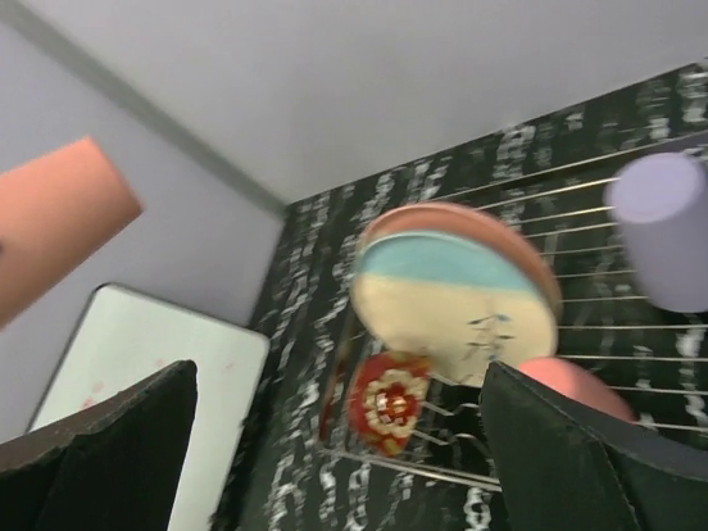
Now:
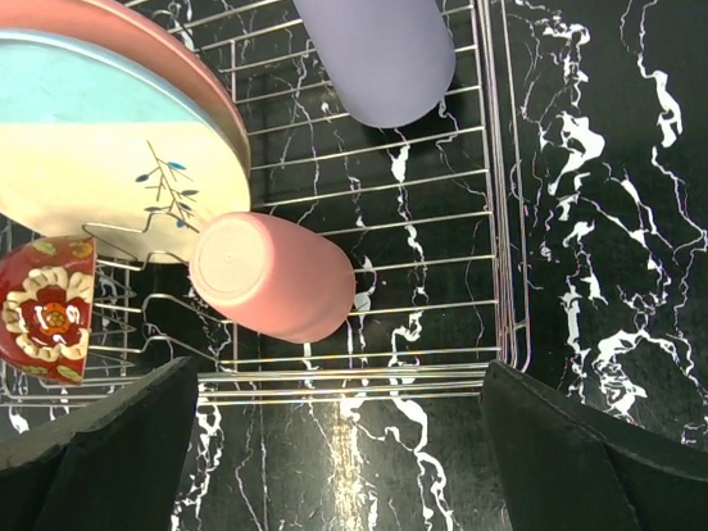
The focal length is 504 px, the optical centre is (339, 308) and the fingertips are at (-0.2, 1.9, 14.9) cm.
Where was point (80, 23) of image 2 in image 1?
[466, 229]
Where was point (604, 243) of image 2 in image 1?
out of view
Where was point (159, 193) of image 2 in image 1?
[482, 334]
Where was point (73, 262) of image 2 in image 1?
[416, 369]
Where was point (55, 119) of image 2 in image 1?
[430, 280]
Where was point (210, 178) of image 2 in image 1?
[524, 329]
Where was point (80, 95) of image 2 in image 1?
[451, 267]
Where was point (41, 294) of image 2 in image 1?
[391, 386]
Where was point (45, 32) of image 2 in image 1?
[445, 234]
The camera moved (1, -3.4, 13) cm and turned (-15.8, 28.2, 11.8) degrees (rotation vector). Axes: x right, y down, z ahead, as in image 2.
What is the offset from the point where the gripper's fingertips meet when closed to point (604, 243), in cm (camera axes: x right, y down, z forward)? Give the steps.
In image 1: out of view, so can't triangulate
Estimated depth ≈ 32.7 cm
Right of the camera ≈ 17.4 cm
Down from the camera ≈ -4.3 cm
Offset = (right, down, depth) − fingertips = (17.4, -4.3, 32.7) − (-0.2, 1.9, 14.9) = (17.6, -6.2, 17.8) cm
Between the fingers? no
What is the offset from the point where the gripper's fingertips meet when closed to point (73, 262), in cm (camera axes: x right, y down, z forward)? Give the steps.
In image 1: (416, 369)
Lens distortion: small
Without the rotation = (416, 369) rotated by (15.8, -28.2, -11.8) degrees = (157, 236)
Disparity in x = 157 − 73 = 84 px
Pixels from centre = 157 − 339 = -182 px
Depth = (focal length × move right − pixels from centre × move ahead) / disparity = (504 × 1 − (-182) × 13) / 84 = (504 − (-2366)) / 84 = 2870 / 84 = 34.2 cm
Right of the camera ≈ -18.2 cm
Down from the camera ≈ -3.1 cm
Offset = (right, down, depth) − fingertips = (-18.2, -3.1, 34.2) − (-0.2, 1.9, 14.9) = (-18.0, -5.0, 19.3) cm
Between the fingers? no
